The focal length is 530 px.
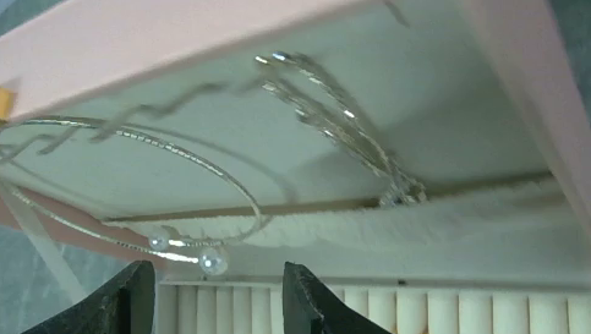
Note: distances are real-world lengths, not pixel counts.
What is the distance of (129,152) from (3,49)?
0.205ft

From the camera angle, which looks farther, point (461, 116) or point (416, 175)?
point (416, 175)

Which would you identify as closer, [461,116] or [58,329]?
[58,329]

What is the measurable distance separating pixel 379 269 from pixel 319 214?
0.208ft

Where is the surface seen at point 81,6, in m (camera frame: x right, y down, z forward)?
(-0.045, -0.033, 0.109)

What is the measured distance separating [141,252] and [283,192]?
0.437 ft

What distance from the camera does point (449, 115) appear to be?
5.32 inches

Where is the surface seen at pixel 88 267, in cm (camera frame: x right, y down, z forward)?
(-19.7, 9.5, 48.0)

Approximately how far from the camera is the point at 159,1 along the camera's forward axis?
9.4 centimetres

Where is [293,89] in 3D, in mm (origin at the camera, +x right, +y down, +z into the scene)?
(-1, -18, 130)

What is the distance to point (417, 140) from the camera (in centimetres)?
14.9

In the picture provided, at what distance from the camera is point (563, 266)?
0.203 metres

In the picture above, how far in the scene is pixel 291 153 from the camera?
0.546ft

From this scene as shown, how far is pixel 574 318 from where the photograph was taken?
0.201 metres

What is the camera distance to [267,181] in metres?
0.192

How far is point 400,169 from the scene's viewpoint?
0.550 feet

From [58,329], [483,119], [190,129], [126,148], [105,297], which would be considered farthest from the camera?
[126,148]

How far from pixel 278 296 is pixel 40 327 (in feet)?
0.637

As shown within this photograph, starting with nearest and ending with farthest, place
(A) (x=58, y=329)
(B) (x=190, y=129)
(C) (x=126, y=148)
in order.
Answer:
(A) (x=58, y=329) → (B) (x=190, y=129) → (C) (x=126, y=148)

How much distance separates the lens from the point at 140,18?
96 millimetres

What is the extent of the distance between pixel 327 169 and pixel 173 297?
17.9 cm

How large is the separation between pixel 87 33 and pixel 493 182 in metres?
0.124

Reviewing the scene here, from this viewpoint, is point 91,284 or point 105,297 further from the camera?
point 91,284
